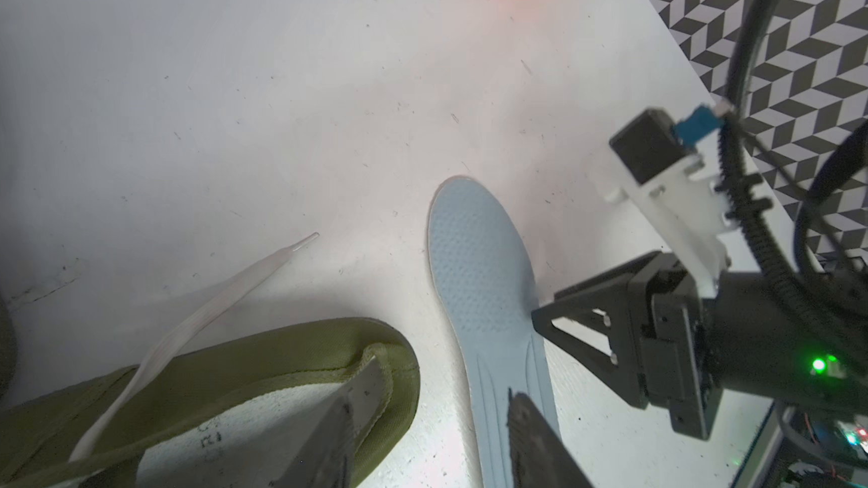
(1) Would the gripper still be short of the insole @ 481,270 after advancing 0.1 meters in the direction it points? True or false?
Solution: true
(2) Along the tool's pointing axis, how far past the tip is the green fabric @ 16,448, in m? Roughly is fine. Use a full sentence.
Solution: The approach-axis offset between the TCP and the green fabric @ 16,448 is 0.02 meters.
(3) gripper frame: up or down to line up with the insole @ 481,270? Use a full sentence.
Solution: In gripper coordinates, the vertical direction toward the insole @ 481,270 is down.
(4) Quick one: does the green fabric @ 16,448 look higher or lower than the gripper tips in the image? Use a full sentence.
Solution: In the image, the green fabric @ 16,448 appears lower than the gripper tips.
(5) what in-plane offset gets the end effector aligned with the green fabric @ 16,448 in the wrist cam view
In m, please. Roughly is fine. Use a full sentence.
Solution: In the wrist camera view, aligning the jaws with the green fabric @ 16,448 takes a move of 0.17 meters left and 0.06 meters down.
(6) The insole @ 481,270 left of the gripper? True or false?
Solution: false
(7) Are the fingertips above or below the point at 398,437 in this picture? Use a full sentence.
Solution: The fingertips appear above the point at 398,437 in the picture.
